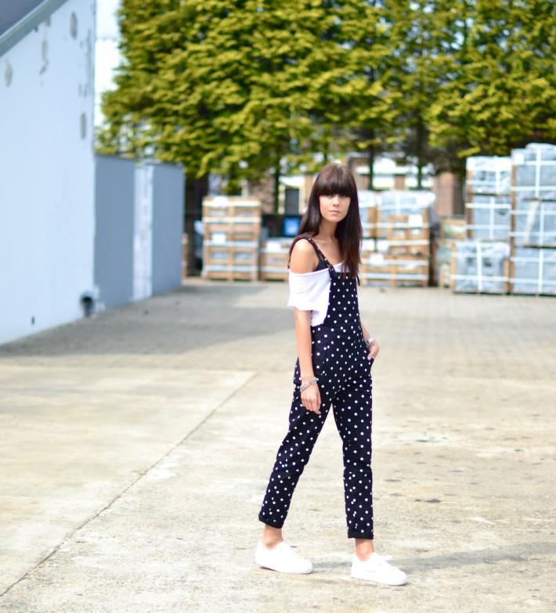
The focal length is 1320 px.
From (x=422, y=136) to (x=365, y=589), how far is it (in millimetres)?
26626

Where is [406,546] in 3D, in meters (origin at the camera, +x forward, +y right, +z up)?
(5.88, 0.57, -1.07)

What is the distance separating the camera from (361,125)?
30516 mm

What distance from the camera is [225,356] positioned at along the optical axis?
13906mm

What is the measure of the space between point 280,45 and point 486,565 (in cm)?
2556

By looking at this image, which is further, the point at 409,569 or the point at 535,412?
the point at 535,412

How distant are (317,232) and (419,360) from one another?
8.42 meters

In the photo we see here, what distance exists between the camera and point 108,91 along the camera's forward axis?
108 ft

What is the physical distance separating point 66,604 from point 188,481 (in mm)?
2428

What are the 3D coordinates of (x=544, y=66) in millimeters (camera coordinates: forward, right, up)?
(28891, 5849, 5256)

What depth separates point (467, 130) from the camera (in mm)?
29656

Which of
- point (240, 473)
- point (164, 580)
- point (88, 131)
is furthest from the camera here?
point (88, 131)

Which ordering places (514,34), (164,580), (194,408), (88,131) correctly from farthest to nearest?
(514,34)
(88,131)
(194,408)
(164,580)

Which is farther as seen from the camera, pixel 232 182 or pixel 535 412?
pixel 232 182

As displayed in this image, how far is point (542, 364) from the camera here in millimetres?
13492

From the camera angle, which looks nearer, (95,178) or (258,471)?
(258,471)

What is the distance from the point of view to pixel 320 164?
30.7 metres

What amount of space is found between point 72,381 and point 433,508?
18.2 ft

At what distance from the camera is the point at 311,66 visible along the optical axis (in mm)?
30172

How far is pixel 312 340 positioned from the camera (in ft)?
17.5

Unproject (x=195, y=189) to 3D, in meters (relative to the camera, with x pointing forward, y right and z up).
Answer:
(32.47, -2.04, 2.90)

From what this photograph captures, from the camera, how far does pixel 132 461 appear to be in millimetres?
7852

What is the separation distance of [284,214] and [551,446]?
23.0m
